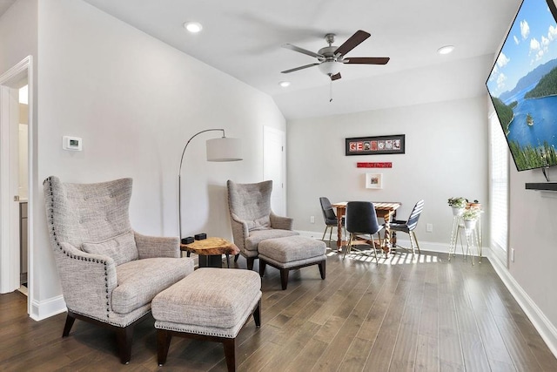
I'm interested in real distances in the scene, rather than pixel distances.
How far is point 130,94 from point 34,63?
0.77 meters

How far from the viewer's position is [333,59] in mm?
3008

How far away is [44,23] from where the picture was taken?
227 cm

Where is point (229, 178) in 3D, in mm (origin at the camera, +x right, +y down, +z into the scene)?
(-744, -119, 4273)

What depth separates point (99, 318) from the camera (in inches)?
71.6

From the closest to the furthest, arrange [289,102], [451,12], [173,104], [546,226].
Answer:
[546,226]
[451,12]
[173,104]
[289,102]

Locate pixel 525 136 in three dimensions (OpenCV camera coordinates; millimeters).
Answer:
(1730, -348, 1979)

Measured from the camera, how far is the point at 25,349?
186 centimetres

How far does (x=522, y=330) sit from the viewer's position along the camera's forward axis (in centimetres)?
207

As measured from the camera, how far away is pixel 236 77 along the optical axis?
14.3ft

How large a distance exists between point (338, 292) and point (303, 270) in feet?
2.57

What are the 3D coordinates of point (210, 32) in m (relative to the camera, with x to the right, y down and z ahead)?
(-0.74, -1.66, 3.05)

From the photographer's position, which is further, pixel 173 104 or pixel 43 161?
pixel 173 104

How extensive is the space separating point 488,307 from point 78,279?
3228 millimetres

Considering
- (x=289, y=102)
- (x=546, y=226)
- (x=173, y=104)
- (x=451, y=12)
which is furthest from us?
(x=289, y=102)

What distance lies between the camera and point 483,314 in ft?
7.67

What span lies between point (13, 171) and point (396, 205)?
4.82 metres

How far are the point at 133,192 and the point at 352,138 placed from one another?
379 centimetres

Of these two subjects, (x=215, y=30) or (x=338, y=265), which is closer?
(x=215, y=30)

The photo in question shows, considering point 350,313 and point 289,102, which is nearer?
point 350,313

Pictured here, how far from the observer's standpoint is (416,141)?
15.4 feet

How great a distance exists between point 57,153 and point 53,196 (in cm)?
54

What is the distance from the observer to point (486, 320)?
224 cm
